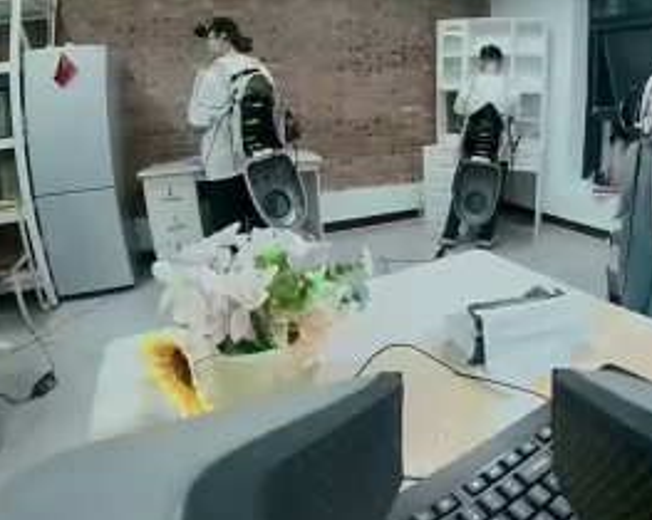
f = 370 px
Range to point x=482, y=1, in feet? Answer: 10.3 feet
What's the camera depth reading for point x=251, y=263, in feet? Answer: 1.4 feet
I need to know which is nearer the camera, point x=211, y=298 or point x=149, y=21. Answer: Point x=211, y=298
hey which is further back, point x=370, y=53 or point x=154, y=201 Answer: Point x=370, y=53
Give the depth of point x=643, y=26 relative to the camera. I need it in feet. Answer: 6.2 feet
